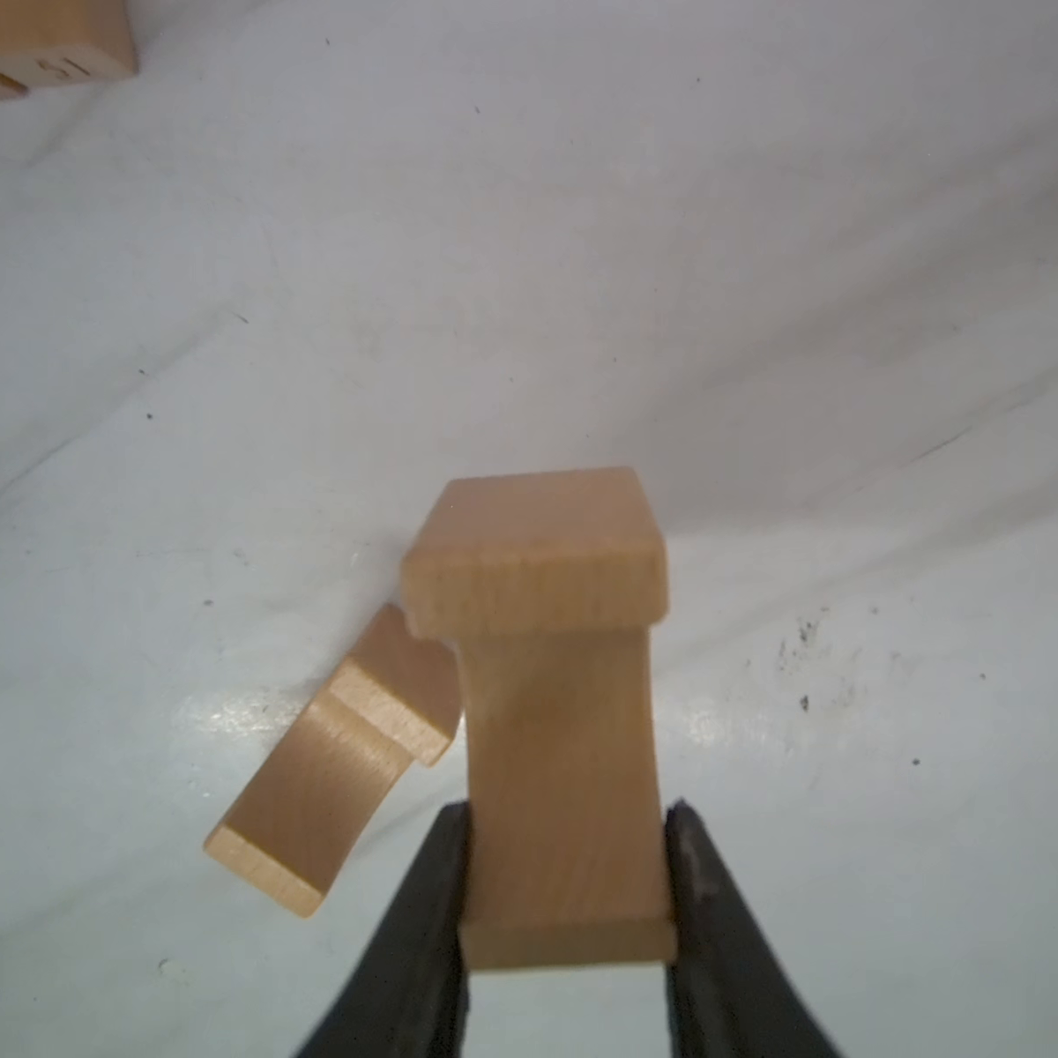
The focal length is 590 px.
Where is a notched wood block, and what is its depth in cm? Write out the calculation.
Position in the image: (540, 553)
Edge pixels: (403, 562), (663, 544)
Size in the image = sqrt((663 - 403)^2 + (562 - 544)^2) = 261 px
Actual size ≈ 3.0 cm
Depth = focal length * actual size / size in the image = 590 * 3.0 / 261 = 6.8 cm
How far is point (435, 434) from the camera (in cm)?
14.6
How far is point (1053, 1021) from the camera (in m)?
0.181
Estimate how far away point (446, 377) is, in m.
0.144
